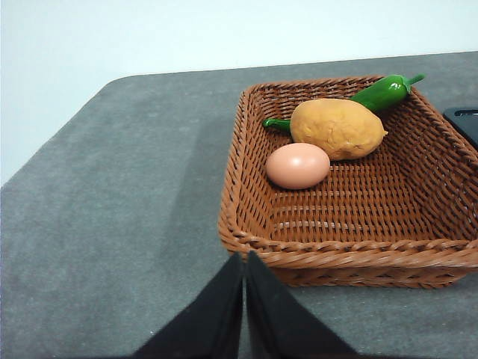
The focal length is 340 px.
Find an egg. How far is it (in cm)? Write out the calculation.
Position in the image: (296, 166)
Endpoints: (266, 166), (329, 166)
Apparent size = 329 - 266 = 63 px
True size ≈ 5.8 cm
Distance from the camera = focal length × true size / apparent size = 340 × 5.8 / 63 = 31.3 cm
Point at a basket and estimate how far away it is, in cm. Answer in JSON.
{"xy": [390, 218], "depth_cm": 28.6}
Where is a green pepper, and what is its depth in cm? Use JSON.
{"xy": [390, 89], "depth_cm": 36.2}
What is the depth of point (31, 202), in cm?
35.6
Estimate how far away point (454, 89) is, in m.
0.53
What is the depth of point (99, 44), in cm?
66.9
